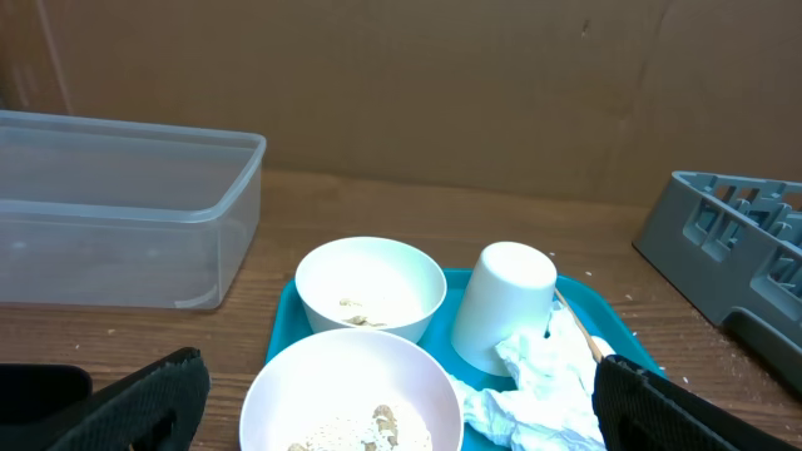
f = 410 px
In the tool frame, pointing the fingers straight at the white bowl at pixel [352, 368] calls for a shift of 3.0 centimetres to the left and 11.8 centimetres down.
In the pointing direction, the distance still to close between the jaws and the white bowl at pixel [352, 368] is 11.7 centimetres.
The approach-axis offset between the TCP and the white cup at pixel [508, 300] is 16.3 centimetres.
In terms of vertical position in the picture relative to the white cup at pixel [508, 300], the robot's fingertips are further down.
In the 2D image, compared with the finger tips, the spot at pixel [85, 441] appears lower.
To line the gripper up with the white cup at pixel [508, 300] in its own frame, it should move 7.5 centimetres to the right and 9.9 centimetres down.
